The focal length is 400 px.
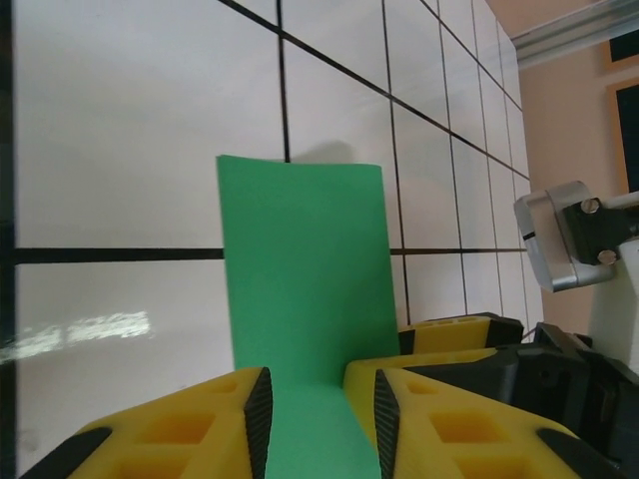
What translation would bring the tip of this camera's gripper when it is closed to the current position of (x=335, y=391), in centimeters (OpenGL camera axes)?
(0.7, -3.3, -8.3)

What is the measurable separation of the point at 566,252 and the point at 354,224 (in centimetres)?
9.0

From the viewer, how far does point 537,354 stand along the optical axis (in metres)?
0.14

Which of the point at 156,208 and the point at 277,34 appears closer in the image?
the point at 156,208

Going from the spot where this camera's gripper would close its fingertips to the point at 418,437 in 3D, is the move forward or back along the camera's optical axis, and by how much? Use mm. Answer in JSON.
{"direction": "back", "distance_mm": 32}

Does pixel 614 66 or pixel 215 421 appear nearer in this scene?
pixel 215 421

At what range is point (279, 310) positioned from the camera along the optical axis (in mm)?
159

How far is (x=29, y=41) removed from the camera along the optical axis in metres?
0.10

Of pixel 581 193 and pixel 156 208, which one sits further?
pixel 581 193

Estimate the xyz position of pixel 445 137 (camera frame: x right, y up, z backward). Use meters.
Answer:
(0.104, 0.085, -0.321)

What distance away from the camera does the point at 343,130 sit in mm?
209

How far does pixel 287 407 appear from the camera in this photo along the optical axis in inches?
6.22

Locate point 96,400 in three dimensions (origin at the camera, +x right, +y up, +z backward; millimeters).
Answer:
(-60, -43, -106)

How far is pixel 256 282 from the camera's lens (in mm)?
152

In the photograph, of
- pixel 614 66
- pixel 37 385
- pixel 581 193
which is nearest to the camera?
pixel 37 385

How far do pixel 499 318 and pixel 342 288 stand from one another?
89mm

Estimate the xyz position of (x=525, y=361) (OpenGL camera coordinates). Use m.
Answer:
(0.072, -0.042, -0.136)

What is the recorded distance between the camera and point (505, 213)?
44.3cm

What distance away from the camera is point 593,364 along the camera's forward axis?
0.14m

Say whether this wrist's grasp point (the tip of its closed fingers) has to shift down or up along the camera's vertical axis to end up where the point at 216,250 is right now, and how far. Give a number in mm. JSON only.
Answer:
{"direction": "up", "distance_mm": 31}

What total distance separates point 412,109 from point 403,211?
0.08 m

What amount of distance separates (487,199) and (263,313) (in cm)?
31.7

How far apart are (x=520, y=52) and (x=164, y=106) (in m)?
0.67

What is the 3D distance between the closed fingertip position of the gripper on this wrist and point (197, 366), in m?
0.06

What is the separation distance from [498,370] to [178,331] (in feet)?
0.35

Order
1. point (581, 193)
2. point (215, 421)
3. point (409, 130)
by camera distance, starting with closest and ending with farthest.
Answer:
point (215, 421) → point (581, 193) → point (409, 130)

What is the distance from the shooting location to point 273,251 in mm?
160
